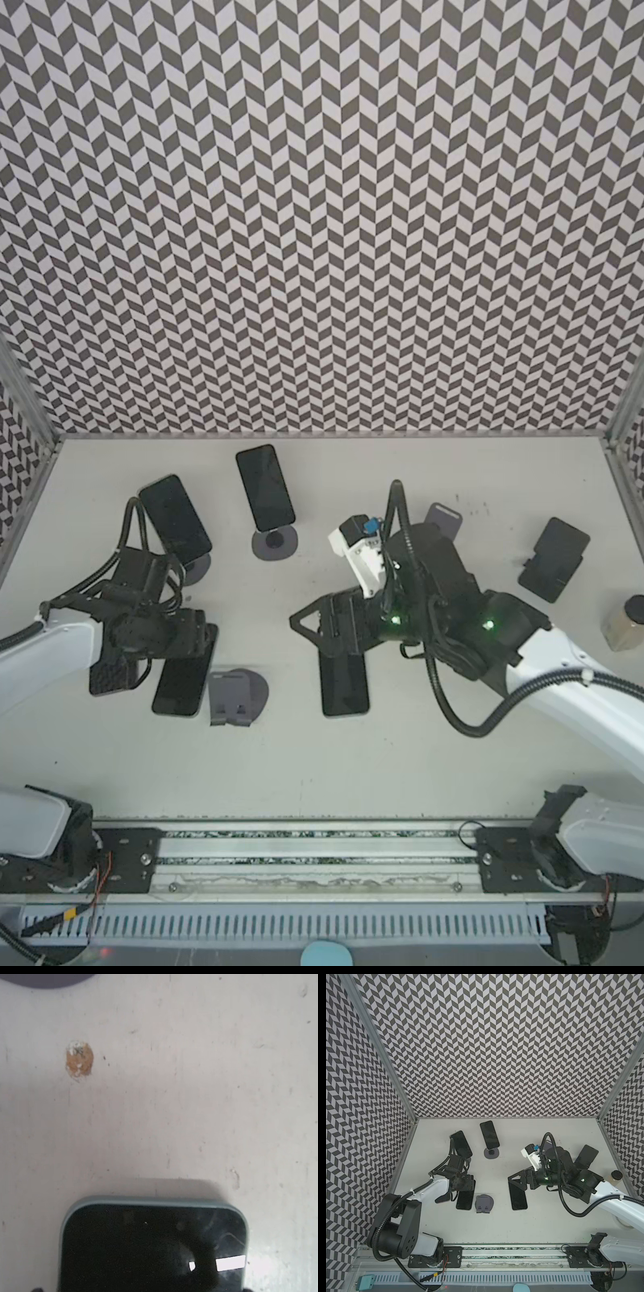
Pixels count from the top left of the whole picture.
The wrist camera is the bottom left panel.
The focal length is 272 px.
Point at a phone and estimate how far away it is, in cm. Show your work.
Position in the image: (152, 1244)
Edge pixels: (58, 1282), (242, 1288)
Span in the image = √((242 - 58)² + (1288 - 1282)²) = 184 px
True span ≈ 7.2 cm
Distance = focal length × true span / span in the image = 272 × 7.2 / 184 = 10.6 cm
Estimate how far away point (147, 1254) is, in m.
0.105
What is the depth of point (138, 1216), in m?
0.103
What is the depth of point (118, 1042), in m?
0.105
